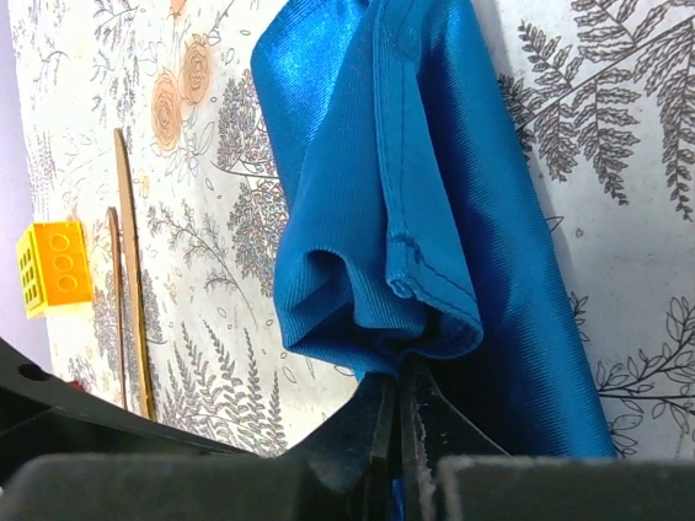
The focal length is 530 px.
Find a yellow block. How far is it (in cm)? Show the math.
Pixel: (51, 246)
Edge pixels: (46, 222), (60, 309)
Size in pixels = √((60 - 46)² + (309 - 222)²) = 88 px
True size ≈ 6.7 cm
Distance = focal length × true size / size in pixels = 530 × 6.7 / 88 = 40.4 cm
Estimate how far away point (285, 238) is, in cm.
11.9
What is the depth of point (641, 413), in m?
0.112
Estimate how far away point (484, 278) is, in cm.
12.5
